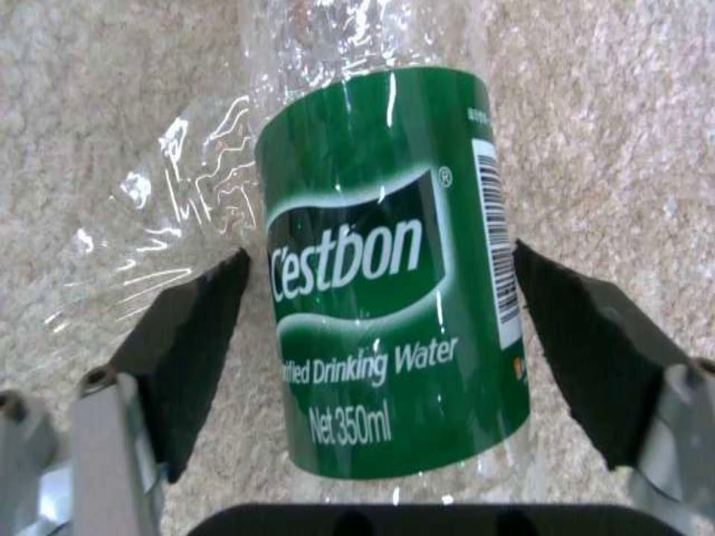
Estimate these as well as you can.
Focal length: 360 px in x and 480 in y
The image puts the point at 226,477 at a depth of 0.122 m.
The point at 529,201 and the point at 121,454 sit about 0.137 m from each other.
Along the camera's viewing axis, the point at 629,225 is 0.144 m out.
